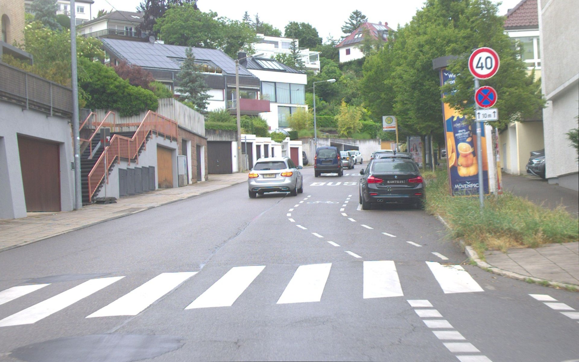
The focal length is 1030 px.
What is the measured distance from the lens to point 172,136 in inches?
1904

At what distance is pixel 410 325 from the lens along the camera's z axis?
34.9 ft

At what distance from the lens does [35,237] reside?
2355 centimetres

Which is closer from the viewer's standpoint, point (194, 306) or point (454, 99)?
point (194, 306)

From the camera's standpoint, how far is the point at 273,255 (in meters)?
17.9

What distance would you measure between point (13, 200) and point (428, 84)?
12.4 meters

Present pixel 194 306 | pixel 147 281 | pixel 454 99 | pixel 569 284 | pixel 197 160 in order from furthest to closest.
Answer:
pixel 197 160 → pixel 454 99 → pixel 147 281 → pixel 569 284 → pixel 194 306

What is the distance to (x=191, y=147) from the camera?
5283 centimetres

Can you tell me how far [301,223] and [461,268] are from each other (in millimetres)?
9076

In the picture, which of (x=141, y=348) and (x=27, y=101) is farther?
(x=27, y=101)

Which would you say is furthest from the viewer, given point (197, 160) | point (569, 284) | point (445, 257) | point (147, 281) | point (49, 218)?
point (197, 160)

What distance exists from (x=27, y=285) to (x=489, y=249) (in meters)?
7.47

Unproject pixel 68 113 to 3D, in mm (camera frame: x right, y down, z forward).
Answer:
(-7065, -2044, 33274)

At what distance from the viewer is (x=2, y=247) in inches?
838

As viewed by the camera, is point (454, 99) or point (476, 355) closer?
point (476, 355)

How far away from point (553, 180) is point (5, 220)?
21267 millimetres

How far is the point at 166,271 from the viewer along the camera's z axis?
640 inches

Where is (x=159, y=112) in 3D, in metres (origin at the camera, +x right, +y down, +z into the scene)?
(-5.69, -2.83, 45.78)

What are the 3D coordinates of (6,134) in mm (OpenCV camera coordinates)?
(-7630, -1155, 28070)

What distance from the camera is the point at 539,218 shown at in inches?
810

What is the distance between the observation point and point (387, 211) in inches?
1133

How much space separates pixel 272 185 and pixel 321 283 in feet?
74.7

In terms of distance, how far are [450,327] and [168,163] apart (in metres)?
39.0
